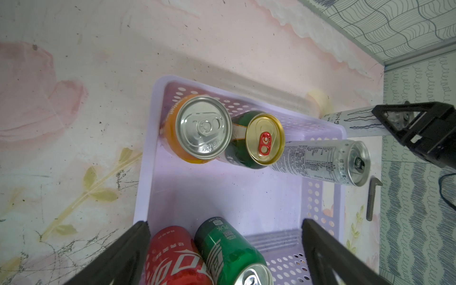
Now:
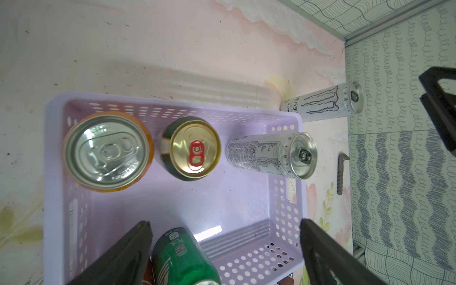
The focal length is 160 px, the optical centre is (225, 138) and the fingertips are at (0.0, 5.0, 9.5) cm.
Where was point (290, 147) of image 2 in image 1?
[348, 153]
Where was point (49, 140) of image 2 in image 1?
[152, 111]
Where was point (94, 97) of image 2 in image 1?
[186, 83]
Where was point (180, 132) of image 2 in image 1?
[254, 122]
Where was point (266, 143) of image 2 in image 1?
[319, 147]
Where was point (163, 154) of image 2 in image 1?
[237, 139]
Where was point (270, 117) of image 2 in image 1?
[315, 126]
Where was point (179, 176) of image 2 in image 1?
[245, 162]
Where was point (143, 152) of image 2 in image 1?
[225, 133]
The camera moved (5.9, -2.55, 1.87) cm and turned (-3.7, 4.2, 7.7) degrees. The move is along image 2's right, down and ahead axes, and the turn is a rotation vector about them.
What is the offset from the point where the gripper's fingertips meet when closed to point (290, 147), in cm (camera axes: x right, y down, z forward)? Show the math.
Match in image 1: (348, 153)
Lens distortion: small
With the camera's turn undone = (348, 153) rotated by (3.7, -4.2, -7.7) degrees = (330, 127)
Parallax in x = 330 - 290 = 40 px
Pixels from centre = 330 - 225 = 105 px
Depth = (focal length * move right - pixels from centre * move ahead) / parallax = (160 * 5.9 - 105 * 1.87) / 40 = (944 - 196.35) / 40 = 747.65 / 40 = 18.7 cm
Right of the camera = (x - centre x) * depth / focal length = (290 - 225) * 18.7 / 160 = 7.6 cm
Down from the camera = (y - centre y) * depth / focal length = (147 - 138) * 18.7 / 160 = 1.1 cm
From the fingertips = (right, down, depth) - fingertips = (7.6, 1.1, 18.7) - (0.0, 5.0, 9.5) = (7.6, -3.9, 9.2) cm
Would closing now pinch that exact spot? no
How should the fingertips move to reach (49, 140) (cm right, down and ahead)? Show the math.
Match in image 1: (152, 111)
Lens distortion: small
With the camera's turn undone = (152, 111) rotated by (3.7, -4.2, -7.7) degrees = (133, 110)
Parallax in x = 133 - 49 = 84 px
Pixels from centre = 133 - 225 = -92 px
Depth = (focal length * move right - pixels from centre * move ahead) / parallax = (160 * 5.9 - (-92) * 1.87) / 84 = (944 - (-172.04)) / 84 = 1116.04 / 84 = 13.3 cm
Right of the camera = (x - centre x) * depth / focal length = (49 - 225) * 13.3 / 160 = -14.6 cm
Down from the camera = (y - centre y) * depth / focal length = (140 - 138) * 13.3 / 160 = 0.2 cm
From the fingertips = (right, down, depth) - fingertips = (-14.6, 0.2, 13.3) - (0.0, 5.0, 9.5) = (-14.6, -4.8, 3.8) cm
Would closing now pinch that exact spot? no
